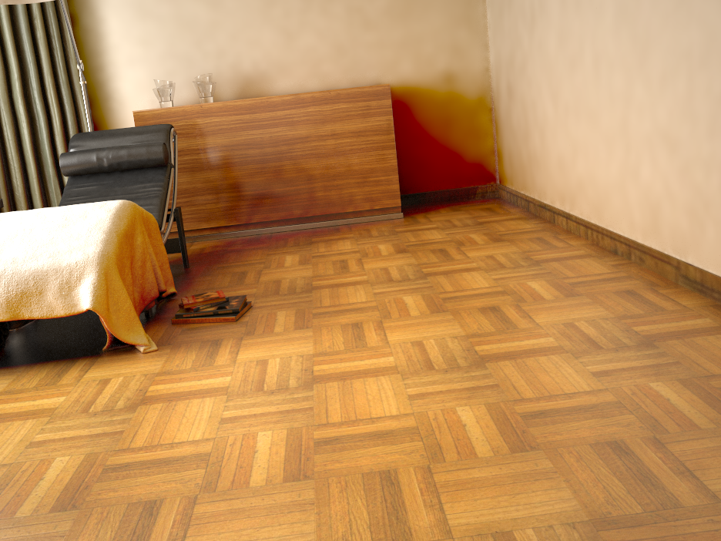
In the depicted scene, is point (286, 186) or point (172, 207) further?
point (286, 186)

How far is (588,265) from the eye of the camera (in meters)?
3.01

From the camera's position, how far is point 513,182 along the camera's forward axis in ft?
15.2

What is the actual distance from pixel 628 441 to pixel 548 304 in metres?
1.01

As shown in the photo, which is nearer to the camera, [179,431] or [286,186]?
[179,431]

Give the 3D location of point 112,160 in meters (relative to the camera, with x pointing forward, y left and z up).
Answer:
(3.61, 1.33, 0.59)

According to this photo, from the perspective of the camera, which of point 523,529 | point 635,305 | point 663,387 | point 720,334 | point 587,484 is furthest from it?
point 635,305

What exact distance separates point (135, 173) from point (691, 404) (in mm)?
2976

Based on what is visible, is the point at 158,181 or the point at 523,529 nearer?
the point at 523,529

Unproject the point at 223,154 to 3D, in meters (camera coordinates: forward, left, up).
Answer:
(4.39, 0.89, 0.76)

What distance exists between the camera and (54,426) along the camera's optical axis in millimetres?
1965

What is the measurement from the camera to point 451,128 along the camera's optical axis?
16.1ft

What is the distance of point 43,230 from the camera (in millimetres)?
2600

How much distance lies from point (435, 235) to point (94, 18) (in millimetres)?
2799

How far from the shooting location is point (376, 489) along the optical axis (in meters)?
1.50

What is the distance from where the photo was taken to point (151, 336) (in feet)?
8.76

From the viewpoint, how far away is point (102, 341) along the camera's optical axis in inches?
105

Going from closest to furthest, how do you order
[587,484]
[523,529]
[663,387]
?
[523,529]
[587,484]
[663,387]

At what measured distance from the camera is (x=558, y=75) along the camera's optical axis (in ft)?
11.7

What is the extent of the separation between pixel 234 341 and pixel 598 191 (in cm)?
188

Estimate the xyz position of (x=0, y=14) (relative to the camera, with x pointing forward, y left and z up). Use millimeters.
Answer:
(4039, 2215, 1571)

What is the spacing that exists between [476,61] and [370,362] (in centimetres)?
326

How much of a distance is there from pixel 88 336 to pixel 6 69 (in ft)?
7.74
